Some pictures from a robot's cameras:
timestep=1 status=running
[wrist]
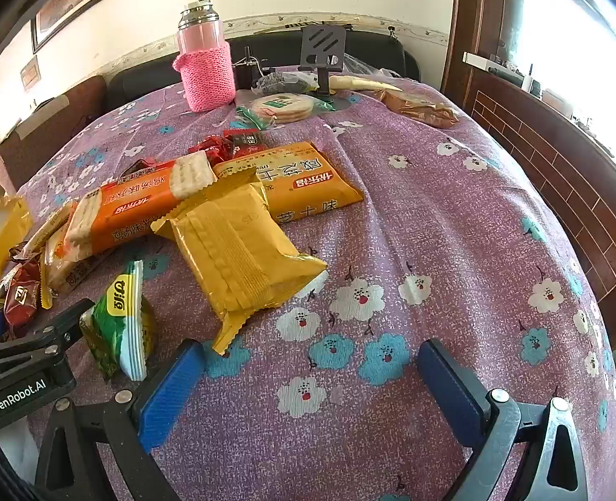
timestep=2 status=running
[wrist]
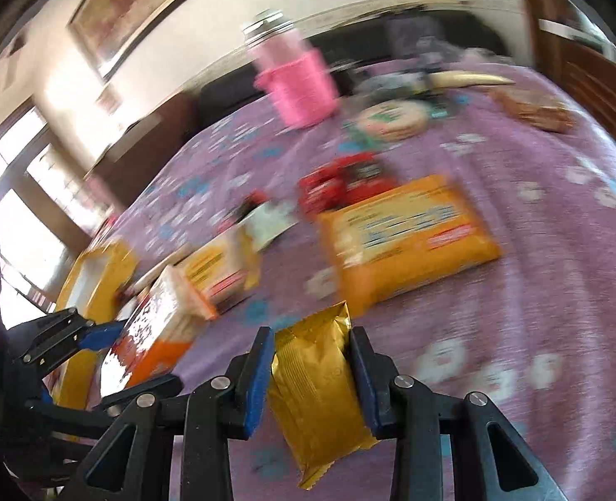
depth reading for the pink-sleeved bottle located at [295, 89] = 295 millimeters
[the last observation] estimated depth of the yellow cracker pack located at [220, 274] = 185 millimeters
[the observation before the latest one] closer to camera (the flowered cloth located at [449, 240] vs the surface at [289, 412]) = the surface at [289, 412]
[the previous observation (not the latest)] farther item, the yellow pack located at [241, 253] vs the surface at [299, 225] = the surface at [299, 225]
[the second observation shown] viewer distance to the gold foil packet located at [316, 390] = 91 millimeters
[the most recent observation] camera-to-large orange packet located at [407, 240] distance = 137 millimeters
